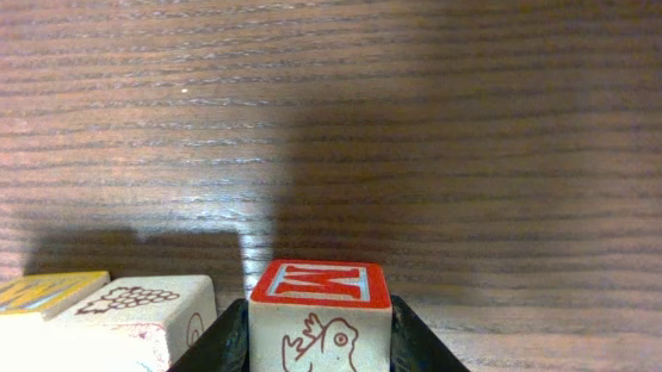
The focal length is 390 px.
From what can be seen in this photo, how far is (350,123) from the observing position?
10.4 centimetres

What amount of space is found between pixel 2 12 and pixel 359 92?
0.10m

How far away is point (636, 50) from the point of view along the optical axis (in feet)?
0.33

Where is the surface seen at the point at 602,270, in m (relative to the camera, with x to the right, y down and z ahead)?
(0.072, 0.022, 0.105)

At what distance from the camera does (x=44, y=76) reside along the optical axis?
0.10 meters

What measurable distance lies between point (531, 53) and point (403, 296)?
72 millimetres

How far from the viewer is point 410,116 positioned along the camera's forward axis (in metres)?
0.10

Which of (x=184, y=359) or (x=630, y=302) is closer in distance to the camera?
(x=184, y=359)

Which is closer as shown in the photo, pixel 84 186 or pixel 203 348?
pixel 203 348

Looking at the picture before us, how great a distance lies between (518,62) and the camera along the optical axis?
3.96 inches

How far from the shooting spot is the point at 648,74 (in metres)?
0.10

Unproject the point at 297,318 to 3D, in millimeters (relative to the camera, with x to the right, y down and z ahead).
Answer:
(-7, 27, 79)

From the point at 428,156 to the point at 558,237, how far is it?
0.133 ft

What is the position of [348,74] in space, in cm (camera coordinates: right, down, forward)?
(0.5, -2.9, 10.2)

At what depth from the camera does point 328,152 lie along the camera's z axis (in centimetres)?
10.5

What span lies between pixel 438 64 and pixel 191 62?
66mm

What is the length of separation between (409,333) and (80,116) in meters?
0.10

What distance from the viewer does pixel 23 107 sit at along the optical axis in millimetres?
106

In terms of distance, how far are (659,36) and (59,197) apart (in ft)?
0.54

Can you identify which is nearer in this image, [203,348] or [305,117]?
[203,348]

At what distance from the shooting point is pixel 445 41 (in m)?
0.10
